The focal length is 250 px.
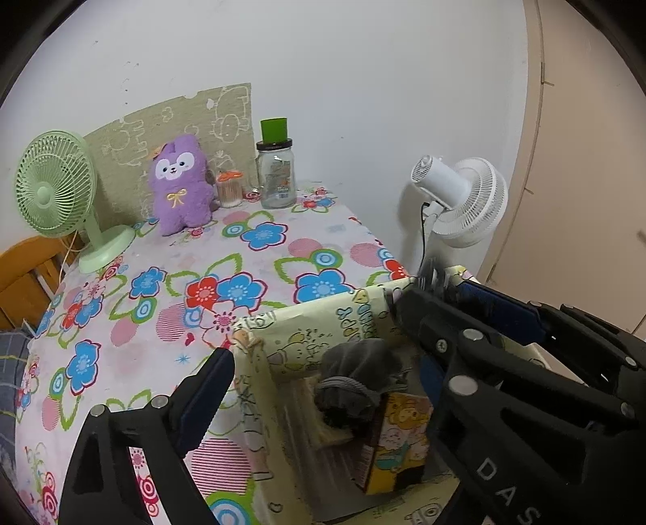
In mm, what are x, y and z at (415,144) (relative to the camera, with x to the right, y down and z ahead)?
(279, -425, 650)

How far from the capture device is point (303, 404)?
16.8 cm

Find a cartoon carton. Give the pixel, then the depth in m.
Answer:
[398,436], 0.132 m

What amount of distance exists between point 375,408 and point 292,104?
2.029 ft

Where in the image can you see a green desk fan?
(61, 194)

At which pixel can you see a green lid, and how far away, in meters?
(274, 131), 0.401 meters

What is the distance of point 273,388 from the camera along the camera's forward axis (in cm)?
18.3

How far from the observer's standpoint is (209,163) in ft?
1.65

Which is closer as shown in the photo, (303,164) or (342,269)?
(342,269)

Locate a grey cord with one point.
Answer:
[356,385]

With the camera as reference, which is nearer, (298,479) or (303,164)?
(298,479)

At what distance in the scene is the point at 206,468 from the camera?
0.498 ft

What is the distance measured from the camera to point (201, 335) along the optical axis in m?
0.26

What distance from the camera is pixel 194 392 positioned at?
0.07 metres

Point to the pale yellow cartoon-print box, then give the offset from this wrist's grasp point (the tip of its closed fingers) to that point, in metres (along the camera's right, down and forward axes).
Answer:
(283, 323), offset (-0.028, -0.008, 0.030)

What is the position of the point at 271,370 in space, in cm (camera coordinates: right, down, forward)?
(-4.3, 7.1, 18.7)

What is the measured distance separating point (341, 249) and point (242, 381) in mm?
292

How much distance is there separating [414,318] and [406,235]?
0.84 metres

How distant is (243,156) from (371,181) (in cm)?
37.6

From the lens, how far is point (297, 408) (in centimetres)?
18.6

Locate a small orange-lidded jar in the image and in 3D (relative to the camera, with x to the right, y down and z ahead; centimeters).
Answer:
(230, 188), at (-20.8, -20.6, 49.1)

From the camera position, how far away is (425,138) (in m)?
0.64

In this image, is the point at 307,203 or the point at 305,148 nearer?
the point at 307,203
